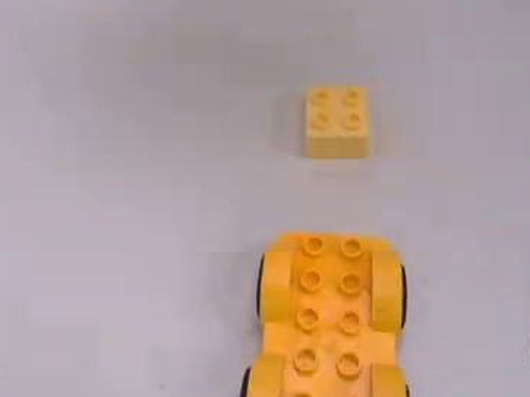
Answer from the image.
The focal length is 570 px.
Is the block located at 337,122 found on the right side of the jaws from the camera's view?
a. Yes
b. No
a.
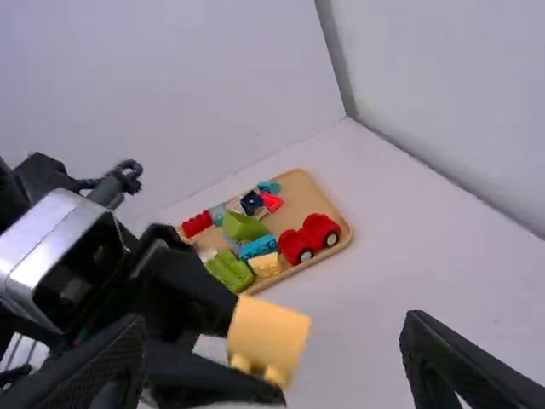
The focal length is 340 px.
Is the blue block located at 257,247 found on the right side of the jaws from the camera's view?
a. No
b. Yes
a.
